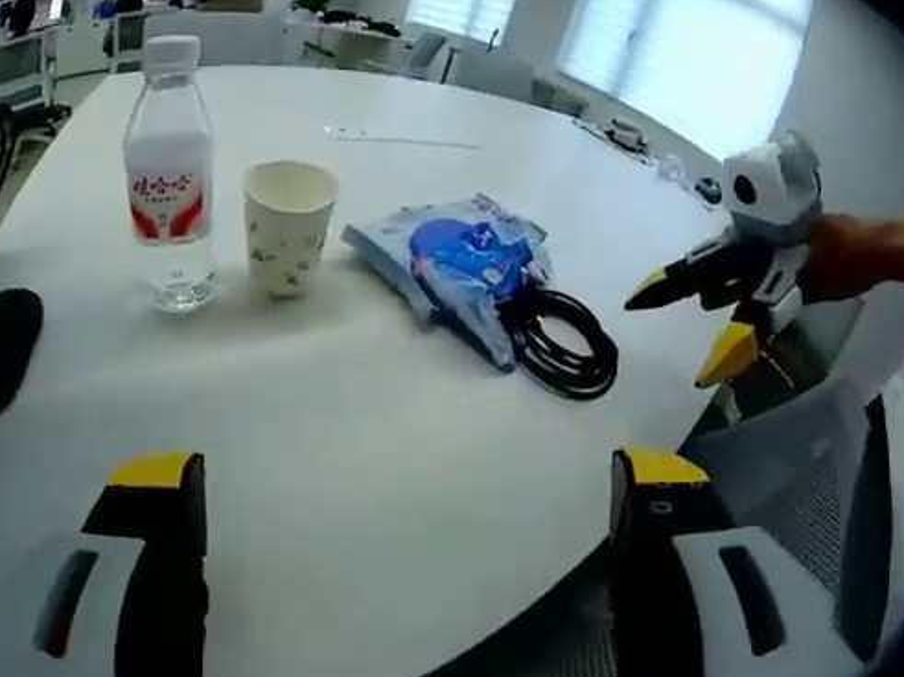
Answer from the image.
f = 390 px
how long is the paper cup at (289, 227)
0.097 meters.
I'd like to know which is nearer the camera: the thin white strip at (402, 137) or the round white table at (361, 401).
The round white table.
